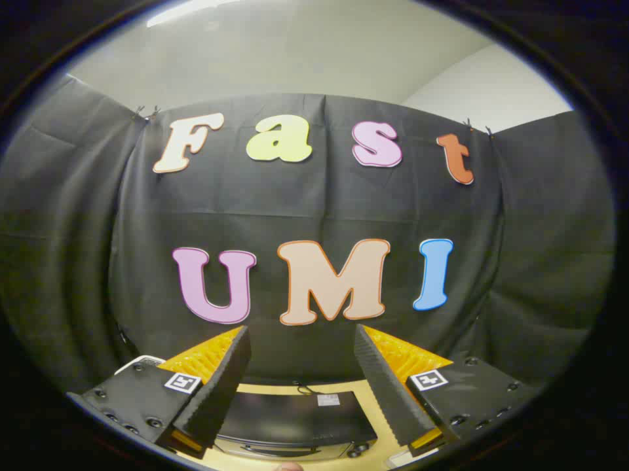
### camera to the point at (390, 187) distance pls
71.0 centimetres, roughly.

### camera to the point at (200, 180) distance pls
63.4 centimetres, roughly.

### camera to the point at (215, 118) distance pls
66.5 centimetres, roughly.

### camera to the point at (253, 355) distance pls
61.0 centimetres, roughly.

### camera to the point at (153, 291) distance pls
58.2 centimetres, roughly.

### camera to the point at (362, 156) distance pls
70.7 centimetres, roughly.

